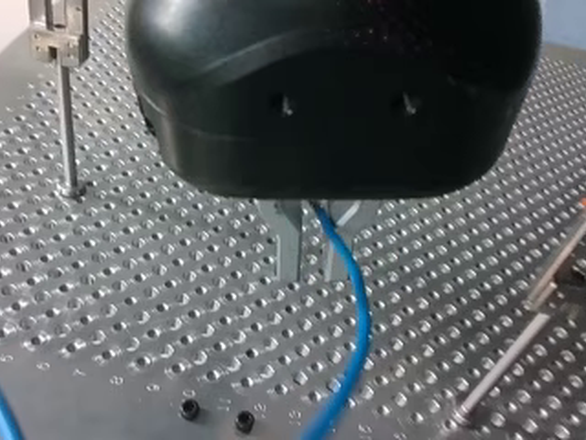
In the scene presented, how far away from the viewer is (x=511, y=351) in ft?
0.94

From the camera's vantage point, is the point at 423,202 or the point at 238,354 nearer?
the point at 238,354

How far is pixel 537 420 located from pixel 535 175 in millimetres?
276

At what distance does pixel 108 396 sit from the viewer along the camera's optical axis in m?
0.29

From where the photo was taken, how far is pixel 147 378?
30.4 centimetres

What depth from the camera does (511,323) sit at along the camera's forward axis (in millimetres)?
395

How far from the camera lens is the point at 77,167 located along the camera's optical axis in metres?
0.42

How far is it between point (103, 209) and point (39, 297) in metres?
0.09

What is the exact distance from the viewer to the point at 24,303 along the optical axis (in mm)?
323

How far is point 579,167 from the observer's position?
0.57 meters

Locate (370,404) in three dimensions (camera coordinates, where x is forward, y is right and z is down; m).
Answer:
(0.323, 0.045, 0.107)

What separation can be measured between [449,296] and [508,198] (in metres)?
0.15

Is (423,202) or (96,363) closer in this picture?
(96,363)

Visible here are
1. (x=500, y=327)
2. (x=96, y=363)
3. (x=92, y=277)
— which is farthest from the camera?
(x=500, y=327)

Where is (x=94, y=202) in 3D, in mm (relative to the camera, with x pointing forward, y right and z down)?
(397, -143, -13)

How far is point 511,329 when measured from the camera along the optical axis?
1.279 feet

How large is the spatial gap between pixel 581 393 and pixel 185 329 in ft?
0.84

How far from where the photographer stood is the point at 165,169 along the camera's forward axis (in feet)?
1.44

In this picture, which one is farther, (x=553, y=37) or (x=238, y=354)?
(x=553, y=37)

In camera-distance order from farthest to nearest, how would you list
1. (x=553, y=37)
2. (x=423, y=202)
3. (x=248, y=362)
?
(x=553, y=37), (x=423, y=202), (x=248, y=362)

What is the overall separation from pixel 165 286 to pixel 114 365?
6.4cm

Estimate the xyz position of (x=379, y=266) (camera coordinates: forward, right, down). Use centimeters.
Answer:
(41.3, 6.4, 3.5)

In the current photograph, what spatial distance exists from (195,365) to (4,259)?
14.1cm
